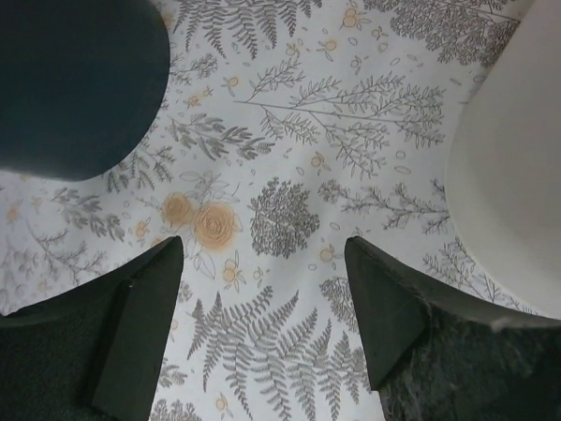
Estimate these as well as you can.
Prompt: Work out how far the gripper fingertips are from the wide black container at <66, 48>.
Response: 214mm.

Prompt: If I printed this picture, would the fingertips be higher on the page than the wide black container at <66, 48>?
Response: No.

